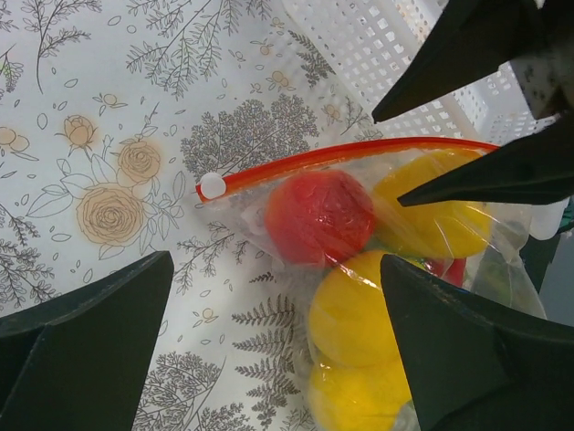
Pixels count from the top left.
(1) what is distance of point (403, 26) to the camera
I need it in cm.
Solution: Point (403, 26) is at a depth of 25.1 cm.
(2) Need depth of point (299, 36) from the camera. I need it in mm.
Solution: Point (299, 36) lies at roughly 329 mm from the camera.
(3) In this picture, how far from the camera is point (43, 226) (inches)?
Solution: The z-distance from the camera to point (43, 226) is 8.0 in.
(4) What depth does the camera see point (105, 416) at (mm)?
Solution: From the viewpoint of this photo, point (105, 416) is 93 mm away.
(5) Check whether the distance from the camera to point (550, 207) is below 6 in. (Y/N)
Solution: N
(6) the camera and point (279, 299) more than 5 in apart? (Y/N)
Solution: Y
